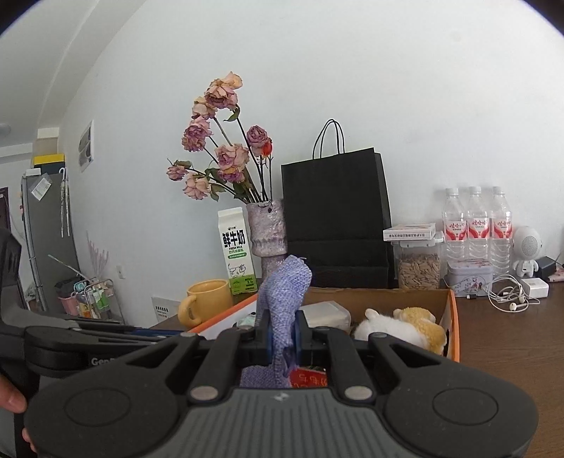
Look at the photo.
Query: how far between pixel (x=105, y=140) and the plush toy at pixel (x=402, y=324)
Give it in cm. Just the number.
Result: 191.4
Query: how far between the purple woven pouch at pixel (x=284, y=292) and pixel (x=104, y=203)
Give it in cm. Just the number.
Result: 186.1
Query: how far between pixel (x=89, y=258) and pixel (x=298, y=148)
Give it in cm. Just the number.
Result: 212.9
